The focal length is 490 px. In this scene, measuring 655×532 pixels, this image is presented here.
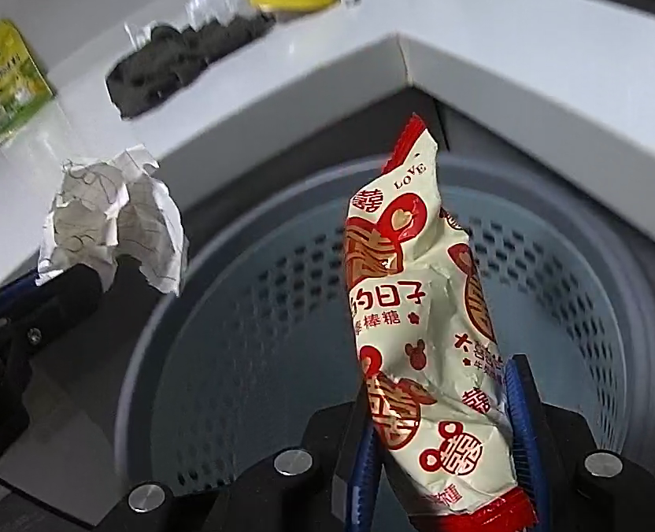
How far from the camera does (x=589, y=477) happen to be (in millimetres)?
65

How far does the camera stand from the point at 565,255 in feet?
0.71

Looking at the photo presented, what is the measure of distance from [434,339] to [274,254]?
0.21 m

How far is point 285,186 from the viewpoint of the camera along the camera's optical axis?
0.30 m

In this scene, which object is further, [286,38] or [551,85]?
[286,38]

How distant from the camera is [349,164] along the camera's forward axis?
28.7 centimetres

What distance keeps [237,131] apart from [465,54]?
0.13 metres

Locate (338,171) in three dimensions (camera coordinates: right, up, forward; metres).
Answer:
(0.005, 0.056, 0.288)

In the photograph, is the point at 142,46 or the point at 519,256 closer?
the point at 519,256

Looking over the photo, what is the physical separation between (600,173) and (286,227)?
196 mm

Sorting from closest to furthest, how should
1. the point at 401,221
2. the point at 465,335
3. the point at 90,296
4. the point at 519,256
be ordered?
the point at 465,335, the point at 401,221, the point at 90,296, the point at 519,256

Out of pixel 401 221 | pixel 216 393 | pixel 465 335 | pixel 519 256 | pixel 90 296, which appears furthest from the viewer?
pixel 216 393

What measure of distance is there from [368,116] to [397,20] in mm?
63

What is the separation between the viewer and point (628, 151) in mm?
130

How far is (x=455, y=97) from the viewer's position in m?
0.23

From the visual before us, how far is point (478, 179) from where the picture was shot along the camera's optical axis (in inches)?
9.63

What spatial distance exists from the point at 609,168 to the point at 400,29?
161 mm

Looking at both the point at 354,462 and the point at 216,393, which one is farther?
the point at 216,393

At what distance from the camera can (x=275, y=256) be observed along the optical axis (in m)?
0.31

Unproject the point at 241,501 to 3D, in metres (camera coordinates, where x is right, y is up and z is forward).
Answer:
(-0.016, -0.037, 0.071)

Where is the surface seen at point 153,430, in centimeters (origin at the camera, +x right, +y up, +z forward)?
(-10.1, -8.9, 24.7)

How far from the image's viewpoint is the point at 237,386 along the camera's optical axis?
0.32 m

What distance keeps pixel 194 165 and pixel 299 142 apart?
0.208 feet
